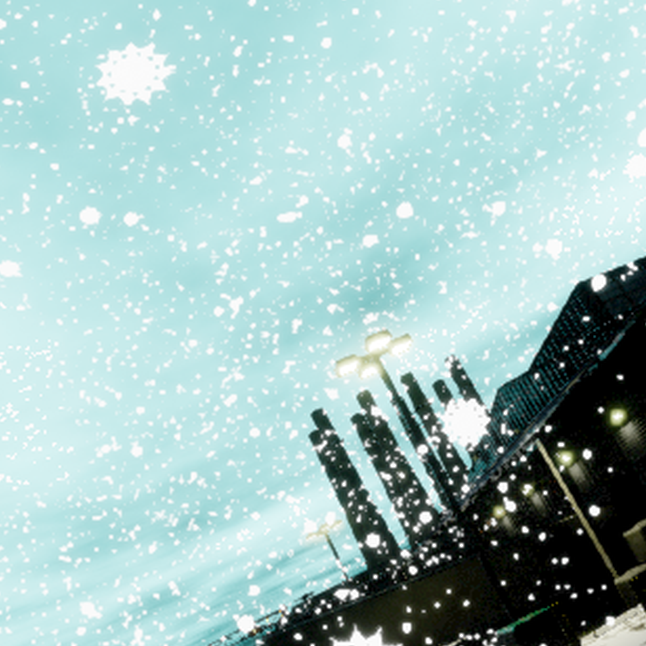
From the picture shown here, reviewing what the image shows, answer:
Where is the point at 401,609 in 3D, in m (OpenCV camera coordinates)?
(3.03, 10.94, 23.84)

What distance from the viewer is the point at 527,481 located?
33.2 metres

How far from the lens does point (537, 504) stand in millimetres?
32842

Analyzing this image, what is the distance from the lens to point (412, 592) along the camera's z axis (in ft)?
79.3

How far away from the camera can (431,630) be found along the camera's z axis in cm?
2349

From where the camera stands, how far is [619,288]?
25.8 meters

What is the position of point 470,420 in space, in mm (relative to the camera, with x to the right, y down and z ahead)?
(395, 263, 1709)

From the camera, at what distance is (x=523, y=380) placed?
100ft

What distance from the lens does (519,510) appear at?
115 feet

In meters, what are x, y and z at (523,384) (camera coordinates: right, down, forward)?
(9.57, 3.04, 30.70)

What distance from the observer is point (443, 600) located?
2405cm

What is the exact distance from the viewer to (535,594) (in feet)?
79.8
